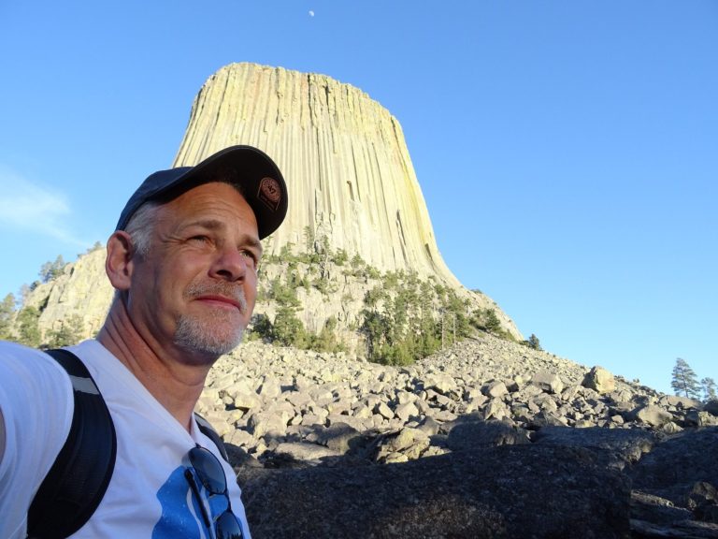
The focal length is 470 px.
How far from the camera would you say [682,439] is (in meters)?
5.28

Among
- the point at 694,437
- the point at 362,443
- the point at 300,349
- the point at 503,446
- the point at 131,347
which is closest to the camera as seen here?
the point at 131,347

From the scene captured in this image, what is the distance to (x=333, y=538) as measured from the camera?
242cm

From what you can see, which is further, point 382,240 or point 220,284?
point 382,240

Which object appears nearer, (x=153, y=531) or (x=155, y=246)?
(x=153, y=531)

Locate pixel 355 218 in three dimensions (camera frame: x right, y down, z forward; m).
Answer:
(-0.32, -4.93, 45.19)

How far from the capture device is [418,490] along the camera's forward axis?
259cm

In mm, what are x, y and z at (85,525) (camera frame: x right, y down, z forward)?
(-520, 486, 888)

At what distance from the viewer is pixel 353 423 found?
24.6 feet

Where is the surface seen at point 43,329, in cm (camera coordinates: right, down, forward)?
(-2222, 425, 3288)

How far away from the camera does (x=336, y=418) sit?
7.98m

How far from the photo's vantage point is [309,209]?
4481cm

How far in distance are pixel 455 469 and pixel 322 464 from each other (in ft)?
6.61

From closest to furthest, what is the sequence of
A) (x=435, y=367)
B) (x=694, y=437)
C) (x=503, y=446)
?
1. (x=503, y=446)
2. (x=694, y=437)
3. (x=435, y=367)

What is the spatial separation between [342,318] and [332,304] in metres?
1.75

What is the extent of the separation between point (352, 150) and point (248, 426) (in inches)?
1737

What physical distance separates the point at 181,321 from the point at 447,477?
1.94 meters

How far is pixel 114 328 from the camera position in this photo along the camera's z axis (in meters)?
1.42

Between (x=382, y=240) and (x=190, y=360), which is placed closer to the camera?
(x=190, y=360)

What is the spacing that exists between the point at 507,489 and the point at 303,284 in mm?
34187

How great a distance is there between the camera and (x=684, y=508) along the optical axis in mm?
3557

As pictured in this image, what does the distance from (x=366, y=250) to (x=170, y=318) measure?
1666 inches

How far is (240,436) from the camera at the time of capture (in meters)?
6.99
